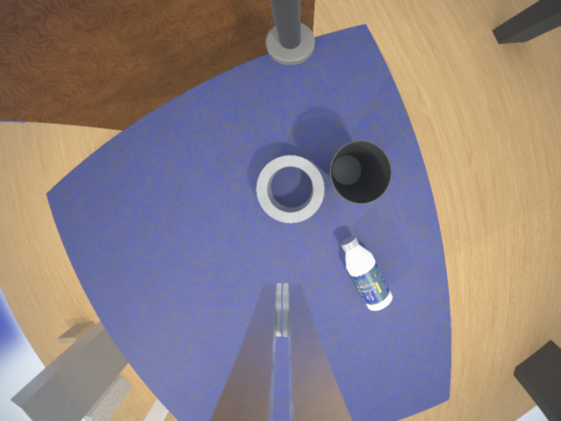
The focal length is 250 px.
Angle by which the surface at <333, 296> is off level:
0 degrees
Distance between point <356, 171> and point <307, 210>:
11.7 cm
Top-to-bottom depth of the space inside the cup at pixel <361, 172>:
11.7 cm
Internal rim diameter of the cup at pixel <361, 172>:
8.4 cm
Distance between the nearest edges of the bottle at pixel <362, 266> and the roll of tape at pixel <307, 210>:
7.8 cm
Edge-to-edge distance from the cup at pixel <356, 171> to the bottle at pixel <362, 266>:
8.4 cm
